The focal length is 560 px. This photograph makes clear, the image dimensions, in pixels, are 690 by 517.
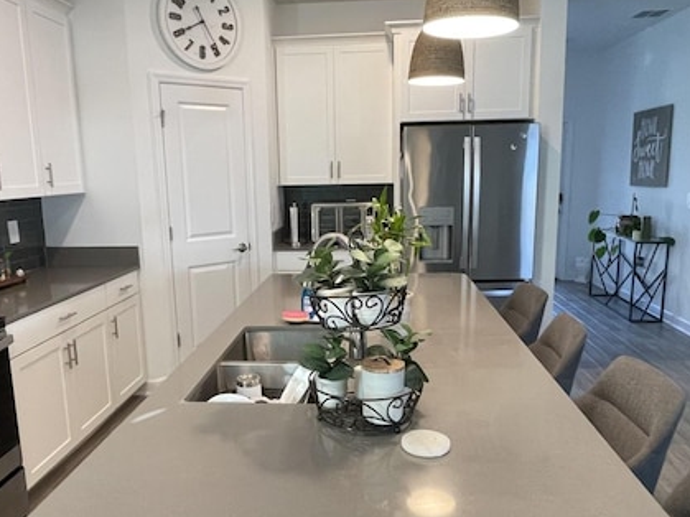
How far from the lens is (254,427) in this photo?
126cm

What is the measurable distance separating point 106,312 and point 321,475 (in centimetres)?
244

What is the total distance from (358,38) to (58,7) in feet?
6.49

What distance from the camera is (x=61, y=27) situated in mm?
3295

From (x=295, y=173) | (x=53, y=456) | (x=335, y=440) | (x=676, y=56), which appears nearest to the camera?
(x=335, y=440)

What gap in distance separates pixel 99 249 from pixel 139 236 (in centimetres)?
28

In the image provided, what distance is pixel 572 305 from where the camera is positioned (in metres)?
5.98

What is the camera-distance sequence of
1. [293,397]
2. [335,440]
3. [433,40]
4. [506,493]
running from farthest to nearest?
[433,40] > [293,397] > [335,440] > [506,493]

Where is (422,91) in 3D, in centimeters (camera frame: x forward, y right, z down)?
(391, 53, -115)

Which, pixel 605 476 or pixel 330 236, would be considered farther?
pixel 330 236

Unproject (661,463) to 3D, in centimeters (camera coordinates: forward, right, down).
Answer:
(135, 75, 49)

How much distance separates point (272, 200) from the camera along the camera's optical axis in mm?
4175

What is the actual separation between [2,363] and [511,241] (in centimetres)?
301

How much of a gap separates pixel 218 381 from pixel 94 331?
1.59m

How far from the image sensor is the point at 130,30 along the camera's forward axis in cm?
339

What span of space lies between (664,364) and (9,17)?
4702 mm

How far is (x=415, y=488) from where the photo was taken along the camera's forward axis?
101 centimetres

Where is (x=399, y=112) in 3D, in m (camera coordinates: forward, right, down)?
(3.94, 0.37, -1.02)

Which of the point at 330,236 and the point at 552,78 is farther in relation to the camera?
the point at 552,78

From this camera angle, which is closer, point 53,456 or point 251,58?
point 53,456

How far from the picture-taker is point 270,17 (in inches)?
165

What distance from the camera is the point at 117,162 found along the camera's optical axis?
11.5ft

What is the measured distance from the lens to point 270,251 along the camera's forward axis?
13.5 feet
